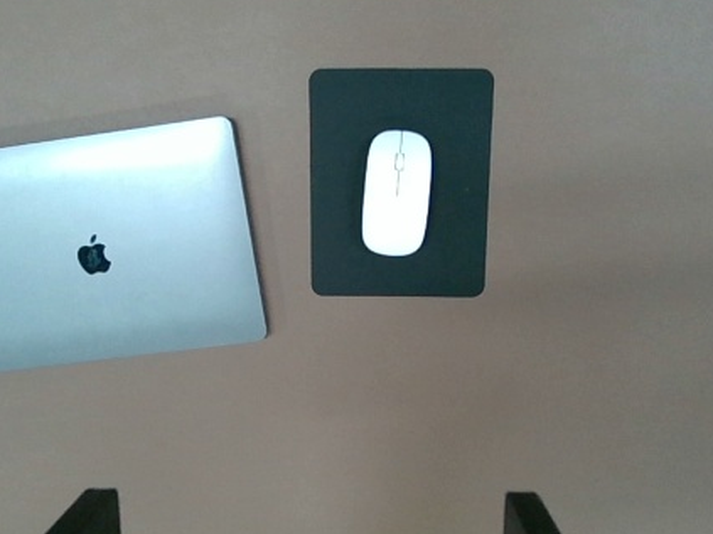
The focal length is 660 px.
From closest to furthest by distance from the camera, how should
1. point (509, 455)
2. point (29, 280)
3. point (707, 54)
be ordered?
point (707, 54), point (29, 280), point (509, 455)

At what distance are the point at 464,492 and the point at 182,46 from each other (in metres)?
0.514

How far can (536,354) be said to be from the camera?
0.639 metres

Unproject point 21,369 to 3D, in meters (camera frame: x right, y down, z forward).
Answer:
(-0.334, 0.103, 0.643)

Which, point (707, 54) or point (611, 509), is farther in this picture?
point (611, 509)

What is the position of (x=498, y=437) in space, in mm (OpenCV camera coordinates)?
(143, 172, 658)

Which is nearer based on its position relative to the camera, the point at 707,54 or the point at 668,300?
the point at 707,54

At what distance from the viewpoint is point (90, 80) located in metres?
0.590

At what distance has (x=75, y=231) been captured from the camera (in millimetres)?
609

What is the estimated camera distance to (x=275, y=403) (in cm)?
65.3

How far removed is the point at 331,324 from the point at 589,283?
0.820 feet

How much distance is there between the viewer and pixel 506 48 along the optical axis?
580 mm

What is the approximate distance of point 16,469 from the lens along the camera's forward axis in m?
0.673

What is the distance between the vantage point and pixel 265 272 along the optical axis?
625 millimetres

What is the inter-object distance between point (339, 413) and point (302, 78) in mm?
325

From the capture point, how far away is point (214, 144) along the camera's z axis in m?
0.590

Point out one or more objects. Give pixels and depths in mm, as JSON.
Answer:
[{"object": "mouse", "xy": [398, 191], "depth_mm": 583}, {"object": "closed silver laptop", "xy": [91, 243], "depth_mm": 611}]

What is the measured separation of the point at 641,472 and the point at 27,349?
2.068ft
